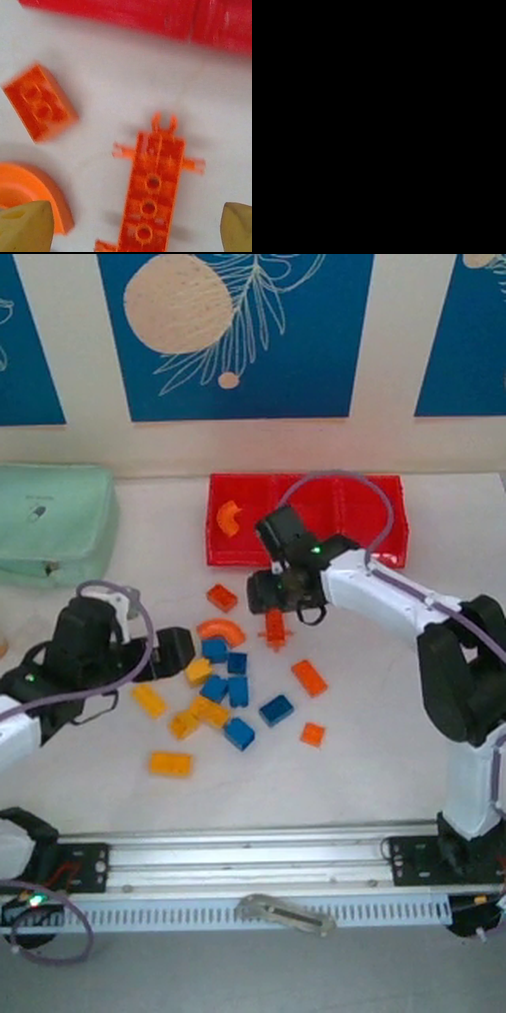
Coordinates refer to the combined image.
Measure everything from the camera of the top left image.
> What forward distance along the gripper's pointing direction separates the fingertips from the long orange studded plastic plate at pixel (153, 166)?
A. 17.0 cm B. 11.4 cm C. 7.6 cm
C.
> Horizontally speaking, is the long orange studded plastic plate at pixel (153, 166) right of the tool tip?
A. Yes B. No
A.
